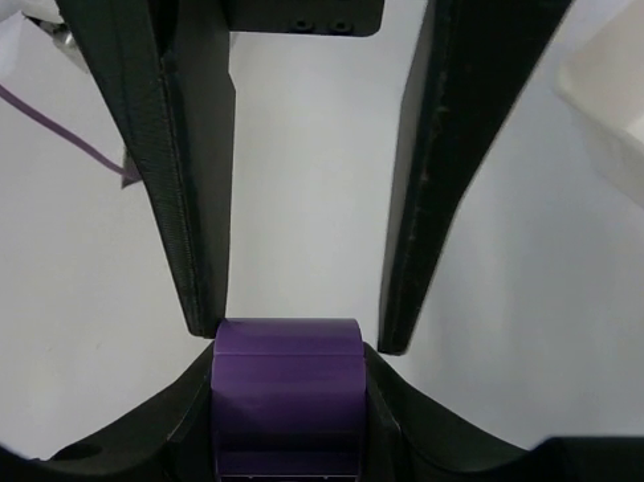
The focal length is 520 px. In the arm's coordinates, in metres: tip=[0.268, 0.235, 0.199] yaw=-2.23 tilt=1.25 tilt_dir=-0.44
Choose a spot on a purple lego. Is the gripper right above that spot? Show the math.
Purple lego: at (286, 375)
Where the gripper would land: (288, 357)
Offset right in the picture ~ 0.021 m
Offset up in the picture ~ -0.010 m
Picture right, in the arm's axes = (cos(yaw), sin(yaw)) = (cos(-2.23), sin(-2.23)) = (-0.612, -0.790)
Picture up, in the arm's axes = (-sin(yaw), cos(yaw)) = (0.790, -0.612)
Move = offset right * picture right + offset up * picture up = 0.021 * (-0.612, -0.790) + (-0.010) * (0.790, -0.612) = (-0.021, -0.010) m
Goal = tip + move = (0.268, 0.235) + (-0.021, -0.010) = (0.247, 0.225) m
Distance to move = sqrt((-0.021)**2 + (-0.010)**2) = 0.023 m
Lined up (within 0.02 m)? 0.023 >= 0.02, so no
